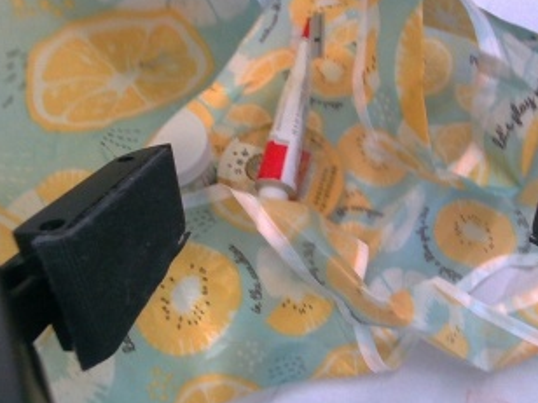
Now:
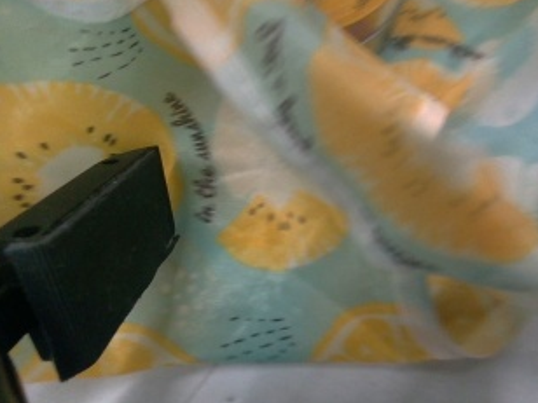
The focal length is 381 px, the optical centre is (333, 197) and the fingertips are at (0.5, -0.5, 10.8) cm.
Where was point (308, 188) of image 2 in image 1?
[312, 291]
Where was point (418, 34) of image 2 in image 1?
[349, 205]
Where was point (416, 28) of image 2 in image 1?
[348, 202]
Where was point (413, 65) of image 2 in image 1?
[350, 224]
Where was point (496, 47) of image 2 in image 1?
[389, 210]
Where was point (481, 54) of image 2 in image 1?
[382, 214]
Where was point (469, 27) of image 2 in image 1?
[374, 199]
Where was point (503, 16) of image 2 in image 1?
[390, 192]
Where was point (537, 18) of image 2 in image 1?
[409, 194]
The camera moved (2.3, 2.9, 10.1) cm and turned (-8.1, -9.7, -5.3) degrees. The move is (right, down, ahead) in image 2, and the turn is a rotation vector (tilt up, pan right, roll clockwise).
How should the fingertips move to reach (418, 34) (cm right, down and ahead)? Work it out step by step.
Match in image 1: (349, 205)
Lens distortion: small
Without the rotation = (349, 205) rotated by (8.1, 9.7, 5.3) degrees = (417, 155)
Shift in y = 155 − 34 = 121 px
Pixels from centre = 155 − 197 = -42 px
Depth = (focal length × move down − pixels from centre × move ahead) / shift = (381 × 2.9 − (-42) × 10.1) / 121 = (1104.9 − (-424.2)) / 121 = 1529.1 / 121 = 12.6 cm
Right of the camera = (x − centre x) × depth / focal length = (418 − 333) × 12.6 / 381 = 2.8 cm
Down from the camera = (y − centre y) × depth / focal length = (34 − 197) × 12.6 / 381 = -5.4 cm
From the fingertips = (right, down, depth) − fingertips = (2.8, -5.4, 12.6) − (0.5, -0.5, 10.8) = (2.3, -4.9, 1.8) cm
Between the fingers? no
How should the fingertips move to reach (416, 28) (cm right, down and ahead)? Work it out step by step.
Match in image 1: (348, 202)
Lens distortion: small
Without the rotation = (348, 202) rotated by (8.1, 9.7, 5.3) degrees = (416, 152)
Shift in y = 152 − 28 = 124 px
Pixels from centre = 152 − 197 = -45 px
Depth = (focal length × move down − pixels from centre × move ahead) / shift = (381 × 2.9 − (-45) × 10.1) / 124 = (1104.9 − (-454.5)) / 124 = 1559.4 / 124 = 12.6 cm
Right of the camera = (x − centre x) × depth / focal length = (416 − 333) × 12.6 / 381 = 2.7 cm
Down from the camera = (y − centre y) × depth / focal length = (28 − 197) × 12.6 / 381 = -5.6 cm
From the fingertips = (right, down, depth) − fingertips = (2.7, -5.6, 12.6) − (0.5, -0.5, 10.8) = (2.2, -5.1, 1.8) cm
Between the fingers? no
